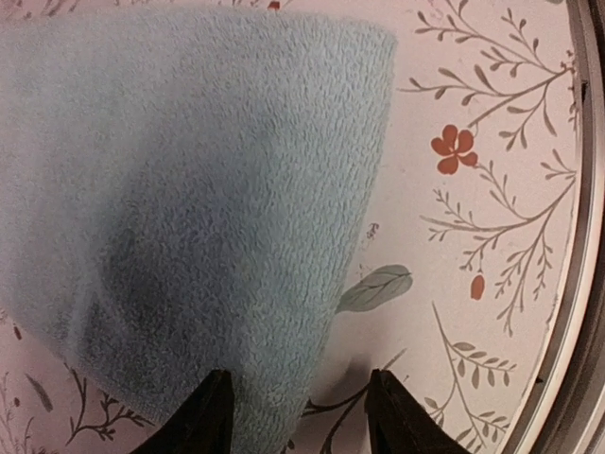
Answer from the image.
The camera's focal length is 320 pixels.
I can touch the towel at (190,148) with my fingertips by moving 4 cm to the left, 7 cm up and 4 cm forward.
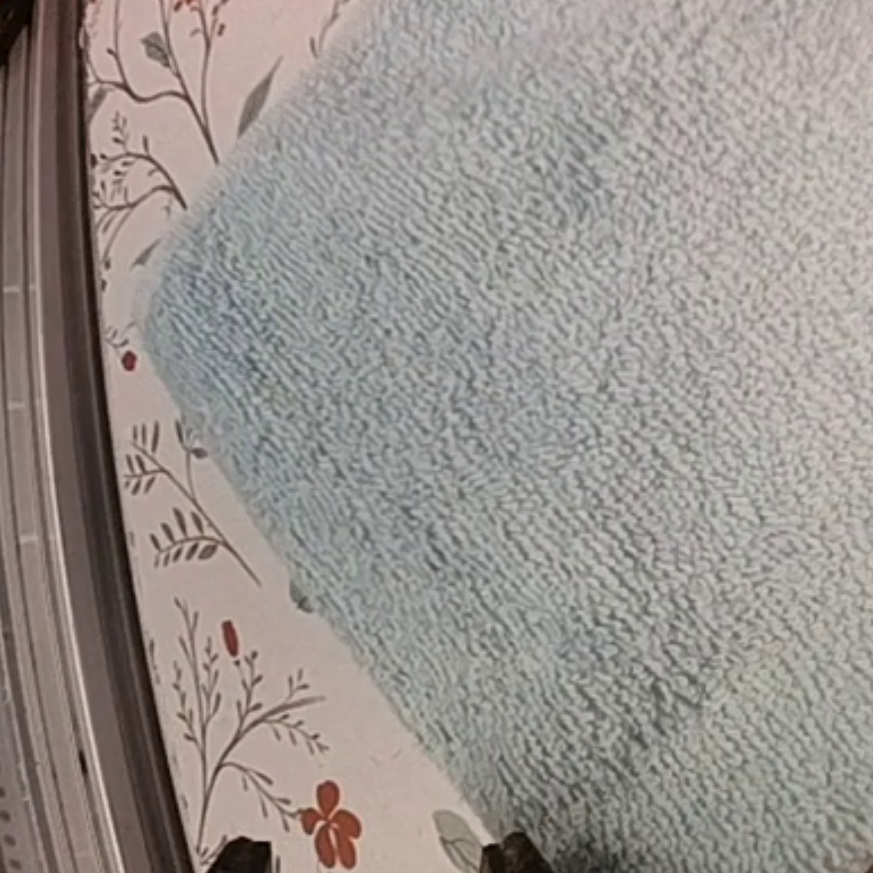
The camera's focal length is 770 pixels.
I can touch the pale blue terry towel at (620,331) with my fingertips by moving 3 cm to the right, 6 cm up and 4 cm forward.
